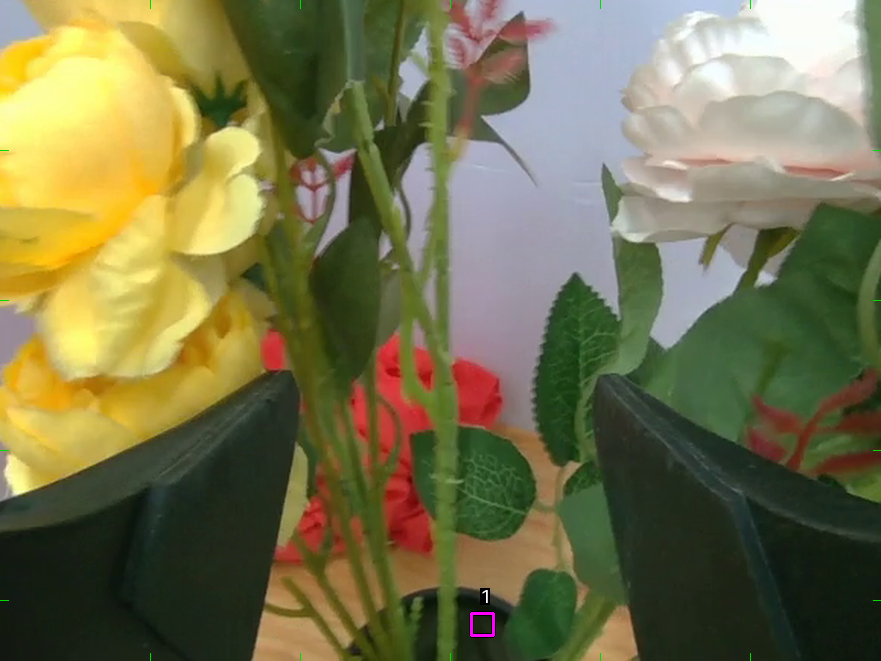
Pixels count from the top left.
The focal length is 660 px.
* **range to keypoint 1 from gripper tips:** 11.1 cm
